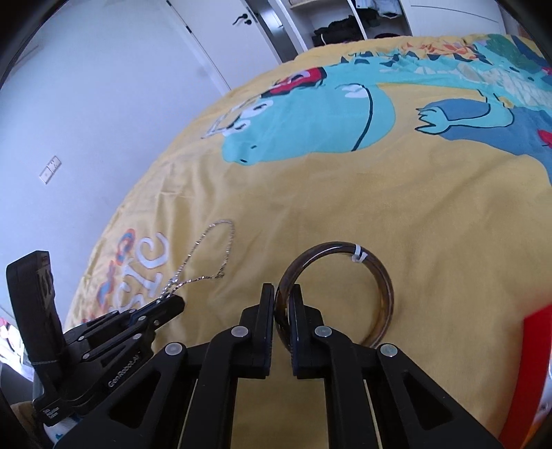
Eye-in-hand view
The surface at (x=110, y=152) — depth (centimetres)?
107.1
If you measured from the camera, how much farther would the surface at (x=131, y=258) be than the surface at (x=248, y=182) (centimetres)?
4.4
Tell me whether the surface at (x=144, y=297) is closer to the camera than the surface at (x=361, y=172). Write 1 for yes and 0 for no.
0
